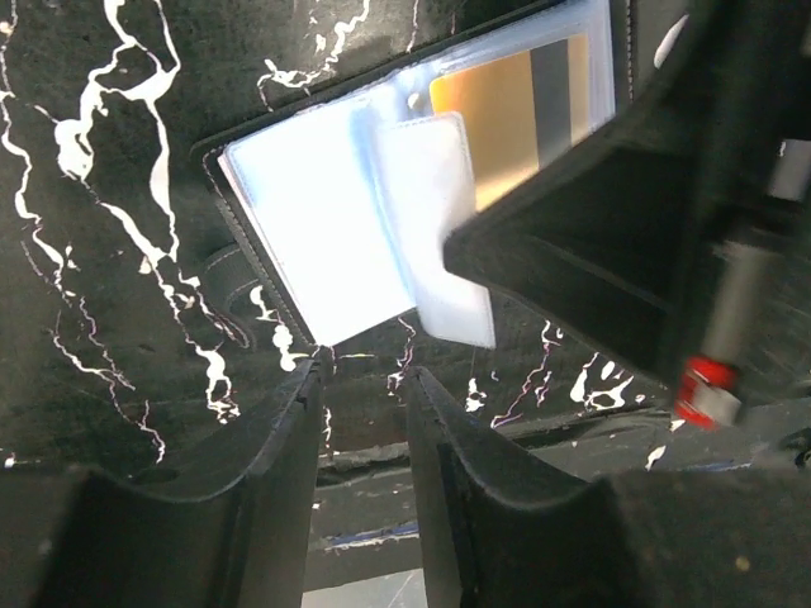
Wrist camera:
Is the miss distance between the gripper's straight path and the pale card at (439,228) at most 0.41 inches?
nope

In the camera view, which way is the sleeve at (312,228) from the pale card at (439,228): left or right?
left

